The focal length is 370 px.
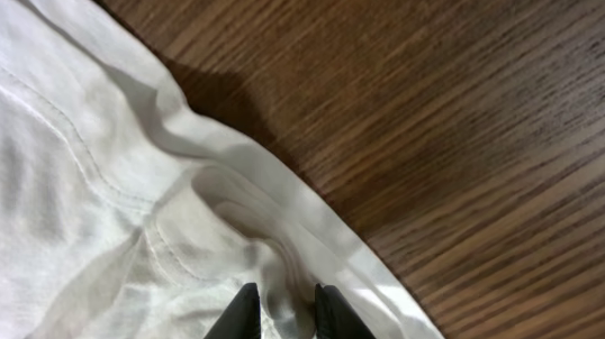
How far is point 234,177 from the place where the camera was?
9.9 centimetres

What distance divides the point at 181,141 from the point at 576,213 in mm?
104

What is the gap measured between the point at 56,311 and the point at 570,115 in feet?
0.534

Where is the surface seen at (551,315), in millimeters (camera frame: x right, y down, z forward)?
(72, 42, 105)

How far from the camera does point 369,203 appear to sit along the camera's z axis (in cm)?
9.9

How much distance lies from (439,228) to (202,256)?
6.6 cm

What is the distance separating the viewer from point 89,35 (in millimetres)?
91

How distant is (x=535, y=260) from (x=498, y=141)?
1.45 inches

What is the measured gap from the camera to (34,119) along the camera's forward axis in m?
0.100

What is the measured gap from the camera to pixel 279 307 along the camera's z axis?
10.4 cm

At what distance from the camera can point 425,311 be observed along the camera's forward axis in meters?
0.110

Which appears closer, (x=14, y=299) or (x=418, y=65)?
(x=418, y=65)

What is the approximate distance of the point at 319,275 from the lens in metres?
0.107

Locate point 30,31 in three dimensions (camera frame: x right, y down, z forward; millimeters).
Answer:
(-70, -36, 92)

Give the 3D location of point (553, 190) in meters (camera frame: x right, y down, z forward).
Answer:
(0.063, 0.005, 0.092)

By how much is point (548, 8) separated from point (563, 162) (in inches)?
1.44

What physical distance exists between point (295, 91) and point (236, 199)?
0.034m

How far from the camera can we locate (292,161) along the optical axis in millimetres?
97

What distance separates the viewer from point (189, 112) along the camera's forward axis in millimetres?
94

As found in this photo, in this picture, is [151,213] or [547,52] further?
[151,213]
